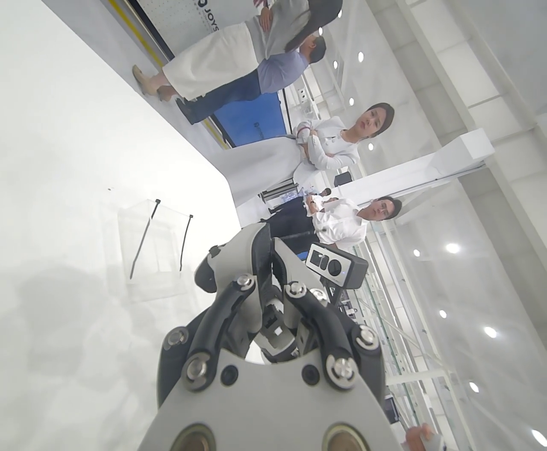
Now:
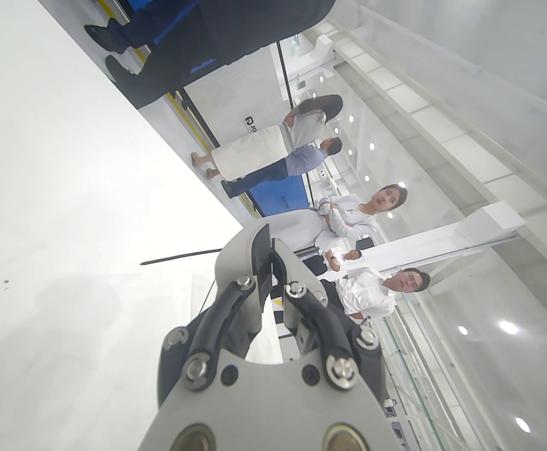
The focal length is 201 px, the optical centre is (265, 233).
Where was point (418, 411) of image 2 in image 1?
[372, 313]
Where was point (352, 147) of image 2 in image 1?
[338, 58]
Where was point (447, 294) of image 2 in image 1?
[409, 222]
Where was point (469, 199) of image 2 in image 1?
[449, 127]
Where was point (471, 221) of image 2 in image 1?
[446, 151]
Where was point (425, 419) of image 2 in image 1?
[377, 322]
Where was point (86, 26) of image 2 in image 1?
out of view
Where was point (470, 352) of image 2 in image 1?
[421, 272]
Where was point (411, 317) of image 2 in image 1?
[377, 245]
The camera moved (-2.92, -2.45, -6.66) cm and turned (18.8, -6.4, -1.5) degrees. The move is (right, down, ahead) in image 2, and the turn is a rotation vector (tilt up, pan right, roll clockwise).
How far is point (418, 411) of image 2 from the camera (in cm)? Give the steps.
In image 1: (372, 313)
Lens distortion: too large to triangulate
Estimated depth ≈ 330.6 cm
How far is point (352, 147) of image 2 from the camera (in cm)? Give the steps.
In image 1: (338, 58)
Lens distortion: too large to triangulate
Estimated depth ≈ 457.1 cm
